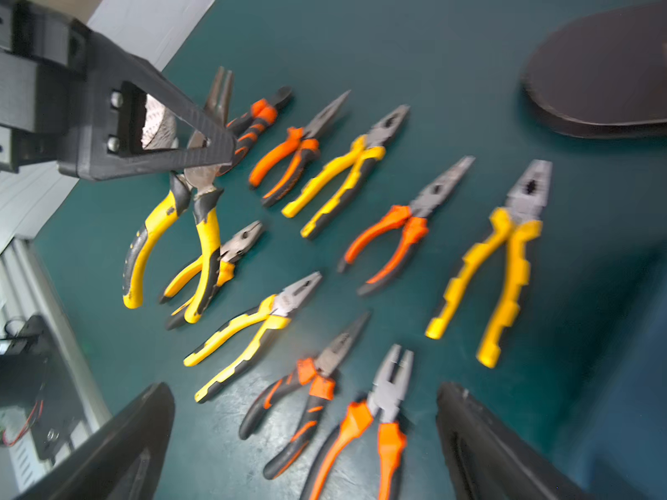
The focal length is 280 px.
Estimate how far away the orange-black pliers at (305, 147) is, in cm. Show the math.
Physical span ≈ 5.5 cm
Edges: (287, 130), (317, 158)
Apparent span = √((317 - 287)² + (158 - 130)²) = 41 px
Depth = focal length · physical span / apparent span = 280 · 5.5 / 41 = 37.6 cm
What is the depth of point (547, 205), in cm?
25.1
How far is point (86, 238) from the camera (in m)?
0.478
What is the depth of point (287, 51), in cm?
45.2
